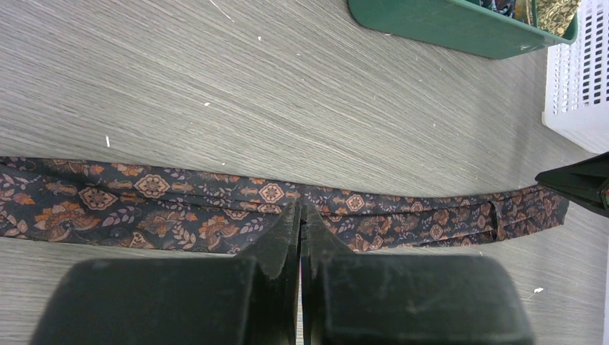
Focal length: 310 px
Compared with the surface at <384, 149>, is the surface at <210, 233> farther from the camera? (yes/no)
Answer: No.
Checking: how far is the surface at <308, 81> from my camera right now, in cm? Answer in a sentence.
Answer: Measured from the camera, the surface at <308, 81> is 27.3 cm away.
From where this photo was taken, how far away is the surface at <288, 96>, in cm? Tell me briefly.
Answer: The depth of the surface at <288, 96> is 26.3 cm.
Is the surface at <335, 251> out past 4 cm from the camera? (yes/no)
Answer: Yes.
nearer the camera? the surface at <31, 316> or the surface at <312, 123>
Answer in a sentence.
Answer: When the surface at <31, 316> and the surface at <312, 123> are compared by distance to the camera, the closer is the surface at <31, 316>.
